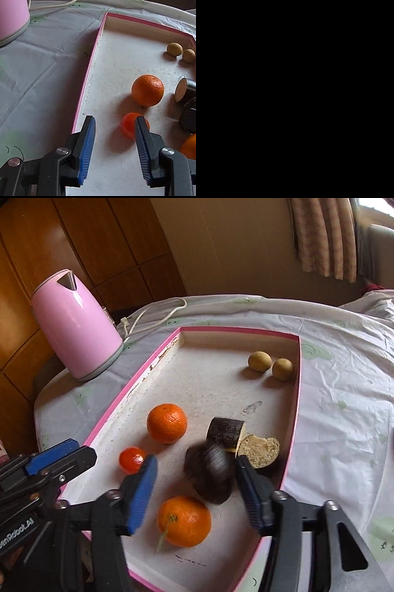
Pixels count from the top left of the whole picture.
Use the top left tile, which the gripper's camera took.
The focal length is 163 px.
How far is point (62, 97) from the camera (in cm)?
19.3
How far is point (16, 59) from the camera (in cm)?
22.6
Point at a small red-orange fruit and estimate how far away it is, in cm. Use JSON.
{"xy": [130, 125], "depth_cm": 15.5}
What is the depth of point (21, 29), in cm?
26.3
